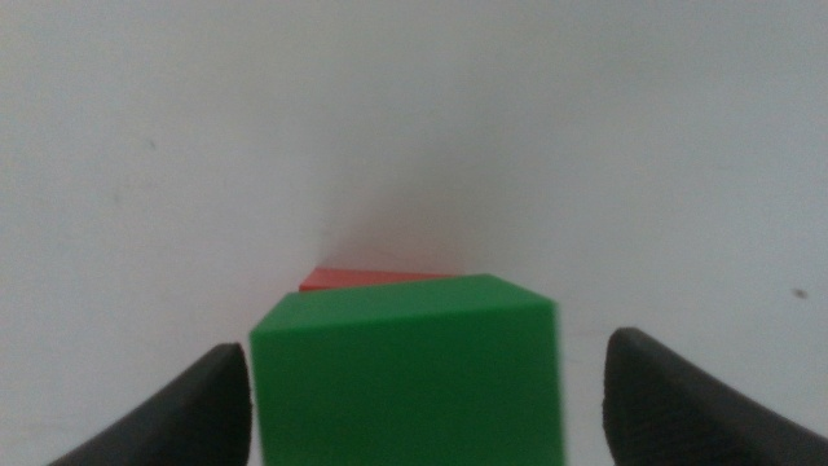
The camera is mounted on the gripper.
- What's the distance from the claw tips to the green cube at <408, 377> (inches)?
- 0.5 in
